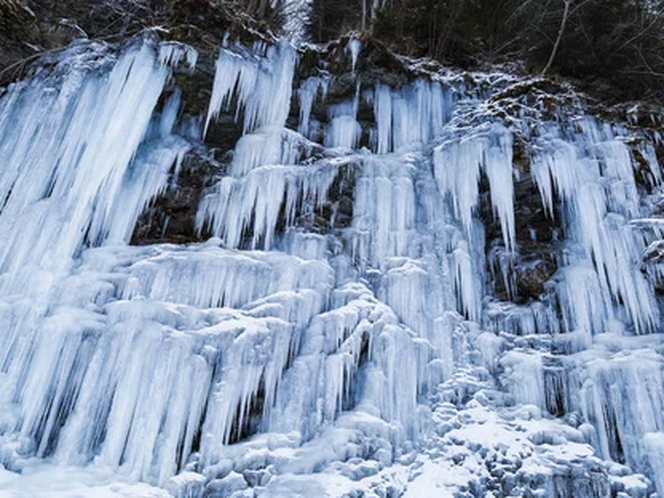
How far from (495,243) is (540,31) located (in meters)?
7.66

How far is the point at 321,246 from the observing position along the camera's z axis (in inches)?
349

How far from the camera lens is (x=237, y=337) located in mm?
7185

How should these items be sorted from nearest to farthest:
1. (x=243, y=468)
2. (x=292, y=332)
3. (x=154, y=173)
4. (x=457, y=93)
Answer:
(x=243, y=468) < (x=292, y=332) < (x=154, y=173) < (x=457, y=93)

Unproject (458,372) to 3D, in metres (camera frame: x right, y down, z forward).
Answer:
(1.91, 1.87, 8.01)

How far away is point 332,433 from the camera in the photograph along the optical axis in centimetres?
672

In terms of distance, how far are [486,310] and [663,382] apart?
8.47 feet

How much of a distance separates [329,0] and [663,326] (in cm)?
1417

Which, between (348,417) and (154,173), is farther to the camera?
(154,173)

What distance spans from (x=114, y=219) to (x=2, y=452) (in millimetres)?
3917

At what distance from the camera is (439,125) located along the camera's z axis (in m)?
10.7

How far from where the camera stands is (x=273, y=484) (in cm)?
615

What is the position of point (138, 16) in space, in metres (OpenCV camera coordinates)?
(-4.93, -5.89, 12.96)

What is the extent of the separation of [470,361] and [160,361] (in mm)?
4616

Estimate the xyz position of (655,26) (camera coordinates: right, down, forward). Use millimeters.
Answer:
(8065, -5576, 13495)

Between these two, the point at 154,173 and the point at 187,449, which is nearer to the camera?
the point at 187,449

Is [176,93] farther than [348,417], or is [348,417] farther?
[176,93]

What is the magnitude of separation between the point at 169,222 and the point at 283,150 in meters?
2.45

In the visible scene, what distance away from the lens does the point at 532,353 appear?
321 inches

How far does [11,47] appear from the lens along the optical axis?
1026cm

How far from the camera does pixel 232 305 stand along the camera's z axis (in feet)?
25.5

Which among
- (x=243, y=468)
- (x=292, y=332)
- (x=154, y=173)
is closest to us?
(x=243, y=468)

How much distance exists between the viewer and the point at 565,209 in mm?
9425
